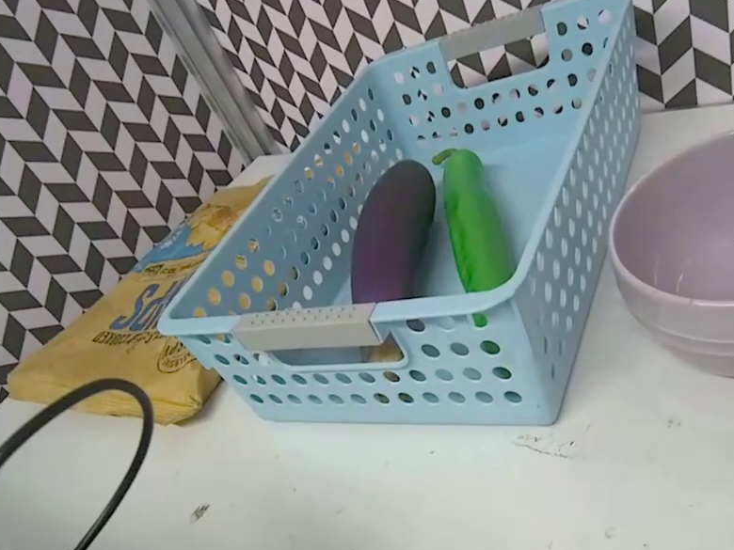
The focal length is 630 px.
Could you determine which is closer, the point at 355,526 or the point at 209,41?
the point at 355,526

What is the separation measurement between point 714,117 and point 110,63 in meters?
0.565

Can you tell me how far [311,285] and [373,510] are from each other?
0.196 metres

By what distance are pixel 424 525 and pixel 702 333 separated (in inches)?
5.27

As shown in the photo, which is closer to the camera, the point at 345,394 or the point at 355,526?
the point at 355,526

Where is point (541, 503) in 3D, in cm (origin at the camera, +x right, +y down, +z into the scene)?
(7.3, 8.9, 24.6)

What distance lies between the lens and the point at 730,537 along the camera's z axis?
0.667ft

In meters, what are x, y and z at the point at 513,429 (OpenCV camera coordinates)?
(0.069, 0.068, 0.284)

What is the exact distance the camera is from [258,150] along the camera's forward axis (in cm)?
79.1

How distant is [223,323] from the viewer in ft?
1.075

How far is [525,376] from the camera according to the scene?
26.6 centimetres

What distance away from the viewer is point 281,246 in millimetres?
439

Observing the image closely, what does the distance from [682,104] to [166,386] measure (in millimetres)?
412

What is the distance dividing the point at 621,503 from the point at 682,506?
0.073 feet

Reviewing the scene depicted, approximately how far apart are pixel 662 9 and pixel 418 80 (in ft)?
0.590

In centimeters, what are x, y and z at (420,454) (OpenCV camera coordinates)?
(2.7, 8.2, 29.5)

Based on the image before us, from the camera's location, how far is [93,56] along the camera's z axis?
69.1cm

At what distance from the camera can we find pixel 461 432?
0.968 feet

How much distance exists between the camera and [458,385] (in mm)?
284

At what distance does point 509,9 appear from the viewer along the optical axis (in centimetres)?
51.4

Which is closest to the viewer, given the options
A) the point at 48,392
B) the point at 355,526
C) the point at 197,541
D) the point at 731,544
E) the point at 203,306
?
the point at 731,544

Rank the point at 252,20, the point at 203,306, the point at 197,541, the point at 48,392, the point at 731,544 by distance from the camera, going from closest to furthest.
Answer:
1. the point at 731,544
2. the point at 197,541
3. the point at 203,306
4. the point at 48,392
5. the point at 252,20

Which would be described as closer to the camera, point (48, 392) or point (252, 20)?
point (48, 392)
